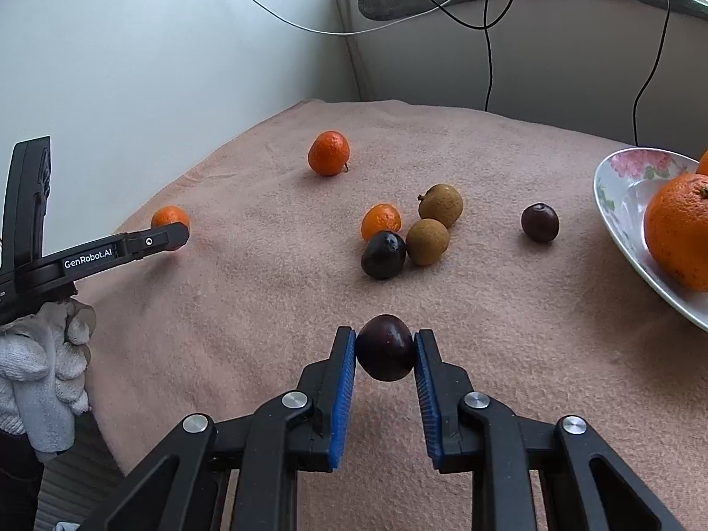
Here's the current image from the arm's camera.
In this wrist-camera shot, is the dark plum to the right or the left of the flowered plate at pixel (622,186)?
left
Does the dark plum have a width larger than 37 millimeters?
no
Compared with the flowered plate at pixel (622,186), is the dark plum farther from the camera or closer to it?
closer
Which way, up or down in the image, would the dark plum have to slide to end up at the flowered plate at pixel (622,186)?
up
